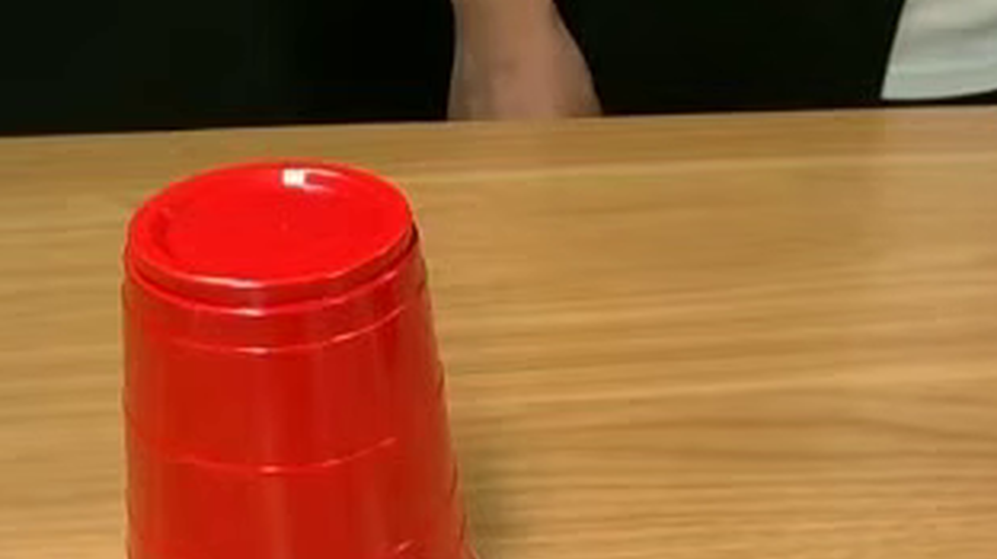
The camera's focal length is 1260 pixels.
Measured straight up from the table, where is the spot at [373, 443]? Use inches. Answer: 2.9 inches
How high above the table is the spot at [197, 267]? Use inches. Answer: 4.4 inches
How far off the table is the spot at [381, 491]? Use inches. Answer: 2.4 inches
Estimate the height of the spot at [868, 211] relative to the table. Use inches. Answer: 0.0 inches
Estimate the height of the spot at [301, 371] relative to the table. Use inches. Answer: 3.7 inches
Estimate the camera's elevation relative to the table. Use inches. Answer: 9.0 inches
